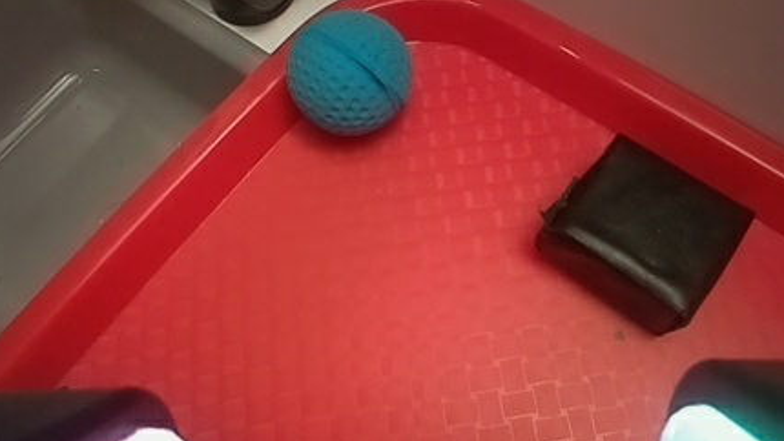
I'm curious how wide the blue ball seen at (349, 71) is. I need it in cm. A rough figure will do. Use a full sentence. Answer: Side to side, the width of the blue ball seen at (349, 71) is about 4 centimetres.
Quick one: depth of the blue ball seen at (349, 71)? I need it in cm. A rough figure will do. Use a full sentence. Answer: By my estimate, the blue ball seen at (349, 71) is 18 centimetres from the camera.
